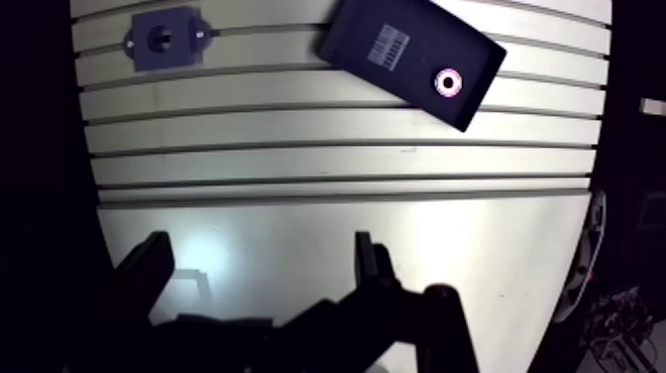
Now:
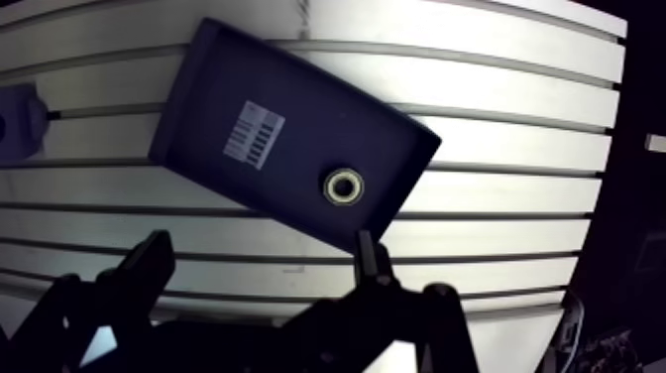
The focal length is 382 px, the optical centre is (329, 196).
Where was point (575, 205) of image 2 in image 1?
[589, 109]
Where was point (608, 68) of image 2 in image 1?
[601, 13]
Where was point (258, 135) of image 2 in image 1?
[391, 47]
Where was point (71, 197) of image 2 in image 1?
[225, 100]
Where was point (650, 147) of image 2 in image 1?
[644, 110]
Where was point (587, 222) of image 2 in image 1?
[598, 123]
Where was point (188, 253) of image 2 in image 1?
[329, 140]
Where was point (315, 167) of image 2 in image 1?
[428, 70]
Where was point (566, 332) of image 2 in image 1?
[595, 214]
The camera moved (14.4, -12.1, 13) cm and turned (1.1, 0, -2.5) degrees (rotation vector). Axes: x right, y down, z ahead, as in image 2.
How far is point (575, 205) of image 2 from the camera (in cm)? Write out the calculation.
In image 1: (589, 109)
Lens distortion: too large to triangulate
Depth by eye ≈ 35.5 cm
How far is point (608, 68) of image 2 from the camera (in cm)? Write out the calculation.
In image 1: (601, 13)
Lens distortion: too large to triangulate
Depth by eye ≈ 29.6 cm
